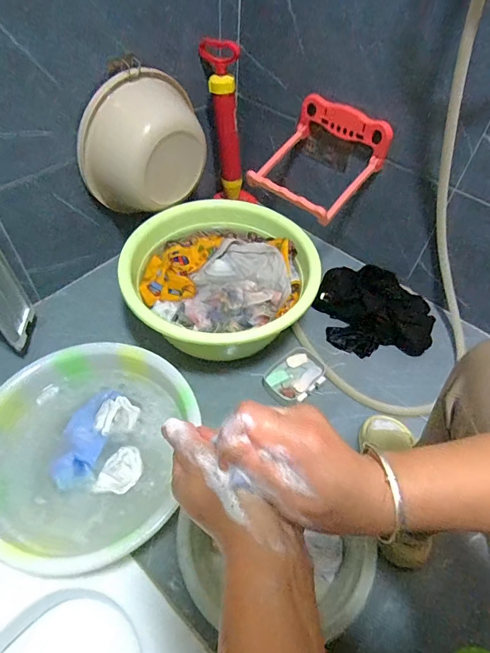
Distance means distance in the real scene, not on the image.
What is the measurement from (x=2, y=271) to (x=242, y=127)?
676 mm

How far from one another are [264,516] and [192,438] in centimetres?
7.5

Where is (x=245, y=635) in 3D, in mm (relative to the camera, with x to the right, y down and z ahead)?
(0, 163, 209)

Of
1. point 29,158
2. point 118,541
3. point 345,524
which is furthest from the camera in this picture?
point 29,158

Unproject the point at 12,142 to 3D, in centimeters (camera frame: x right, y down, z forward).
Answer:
(-41.6, -33.0, 71.0)

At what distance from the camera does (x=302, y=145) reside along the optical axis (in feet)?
3.251

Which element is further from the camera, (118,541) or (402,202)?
(402,202)

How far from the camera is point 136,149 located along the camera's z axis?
0.823 metres

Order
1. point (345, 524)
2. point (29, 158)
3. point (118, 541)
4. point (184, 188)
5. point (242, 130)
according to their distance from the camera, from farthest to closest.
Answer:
1. point (242, 130)
2. point (184, 188)
3. point (29, 158)
4. point (118, 541)
5. point (345, 524)

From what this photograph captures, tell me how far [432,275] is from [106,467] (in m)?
0.842

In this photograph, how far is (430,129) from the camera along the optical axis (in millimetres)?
775

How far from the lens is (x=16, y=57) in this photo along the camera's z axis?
65.1 centimetres

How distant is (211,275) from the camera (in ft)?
2.815

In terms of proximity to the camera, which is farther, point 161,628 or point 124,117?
point 124,117

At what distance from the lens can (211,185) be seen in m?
1.173

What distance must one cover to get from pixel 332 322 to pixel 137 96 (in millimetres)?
629

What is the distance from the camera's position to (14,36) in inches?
24.86

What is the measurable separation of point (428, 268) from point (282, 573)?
2.965ft

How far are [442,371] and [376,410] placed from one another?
7.72 inches

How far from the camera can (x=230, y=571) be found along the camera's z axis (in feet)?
0.756

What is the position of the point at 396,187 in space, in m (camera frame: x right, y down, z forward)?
(0.349, -0.321, 0.914)

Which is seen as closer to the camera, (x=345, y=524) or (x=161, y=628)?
(x=345, y=524)

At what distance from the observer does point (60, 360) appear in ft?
2.377
